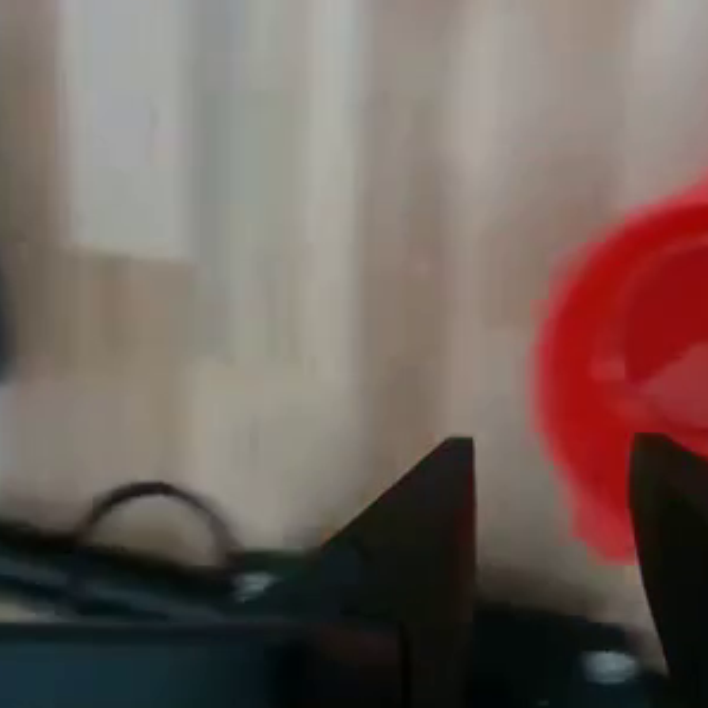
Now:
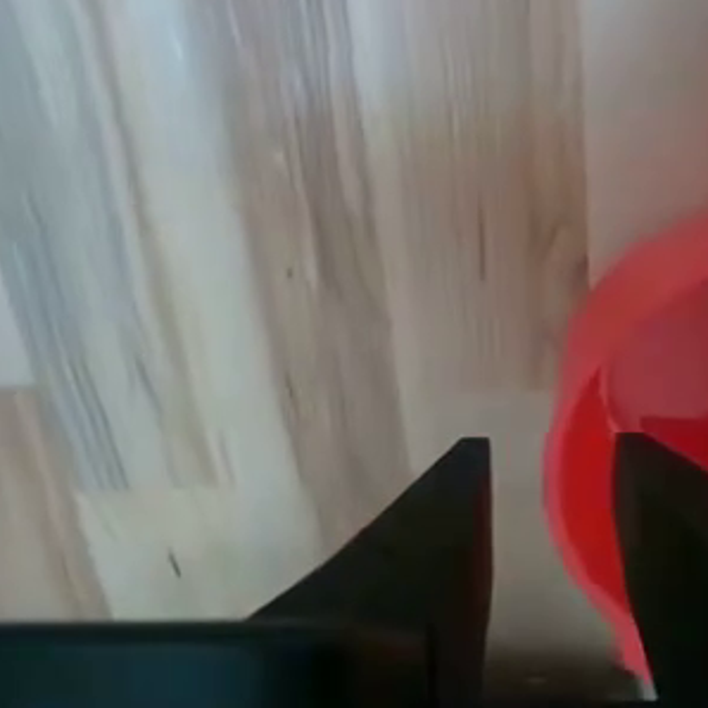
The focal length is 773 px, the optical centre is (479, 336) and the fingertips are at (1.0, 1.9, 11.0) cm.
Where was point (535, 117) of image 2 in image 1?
[590, 116]
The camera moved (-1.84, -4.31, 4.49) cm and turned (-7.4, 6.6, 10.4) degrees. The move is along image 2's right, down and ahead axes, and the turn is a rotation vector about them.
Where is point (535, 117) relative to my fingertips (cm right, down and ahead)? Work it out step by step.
Same point in image 1: (590, 116)
Lens distortion: small
Corrected for the turn = (590, 116) rotated by (7.4, -6.6, -10.4) degrees = (451, -4)
Shift in y = -4 - 117 = -121 px
Pixels from centre = -4 - 336 = -340 px
Depth = (focal length × move down - pixels from centre × move ahead) / shift = (773 × (-4.31) - (-340) × 4.49) / (-121) = (-3331.63 - (-1526.6)) / (-121) = -1805.03 / (-121) = 14.9 cm
Right of the camera = (x - centre x) × depth / focal length = (535 - 479) × 14.9 / 773 = 1.1 cm
Down from the camera = (y - centre y) × depth / focal length = (117 - 336) × 14.9 / 773 = -4.2 cm
Offset = (right, down, depth) - fingertips = (1.1, -4.2, 14.9) - (1.0, 1.9, 11.0) = (0.1, -6.1, 3.9) cm
If I closed now, would that point be between the fingertips? no
